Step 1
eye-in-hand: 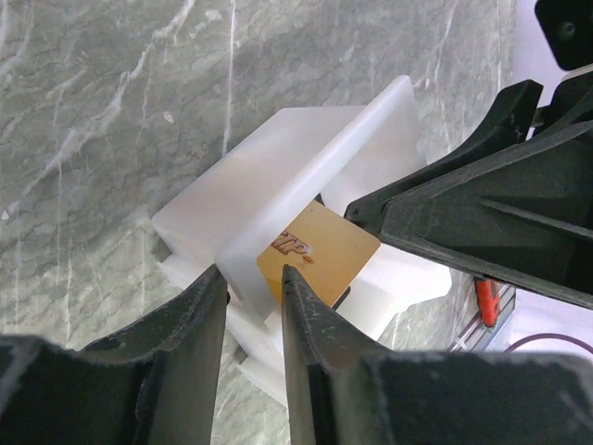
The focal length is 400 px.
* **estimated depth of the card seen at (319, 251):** 16.8 centimeters
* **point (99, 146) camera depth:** 16.4 centimeters
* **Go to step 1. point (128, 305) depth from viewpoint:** 18.7 centimeters
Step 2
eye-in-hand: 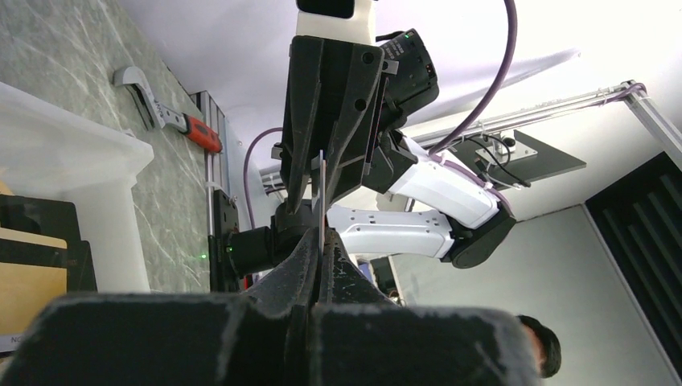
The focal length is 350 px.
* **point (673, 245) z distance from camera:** 228.7 centimeters
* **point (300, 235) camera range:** 45.6 centimeters
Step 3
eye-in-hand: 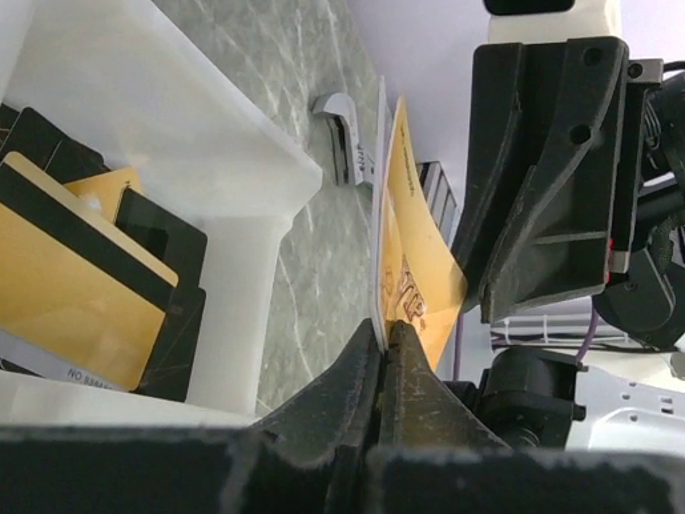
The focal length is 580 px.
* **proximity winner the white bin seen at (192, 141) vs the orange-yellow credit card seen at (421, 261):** the orange-yellow credit card
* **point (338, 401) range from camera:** 9.2 centimeters
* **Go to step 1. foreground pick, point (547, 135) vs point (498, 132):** point (547, 135)
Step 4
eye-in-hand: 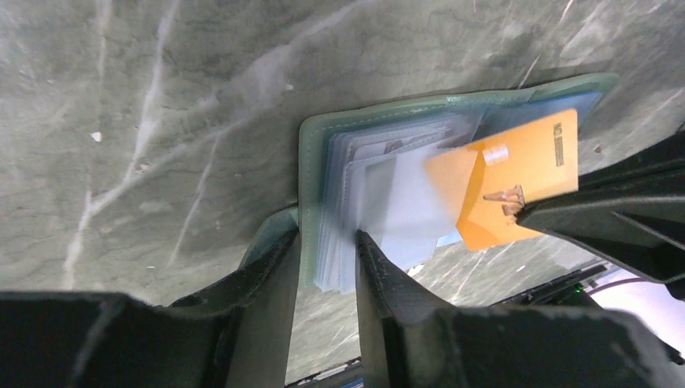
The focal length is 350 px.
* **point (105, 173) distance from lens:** 9.7 centimeters
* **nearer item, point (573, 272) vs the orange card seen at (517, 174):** the orange card seen at (517, 174)
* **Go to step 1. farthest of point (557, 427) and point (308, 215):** point (308, 215)
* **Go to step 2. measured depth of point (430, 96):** 34.7 centimeters
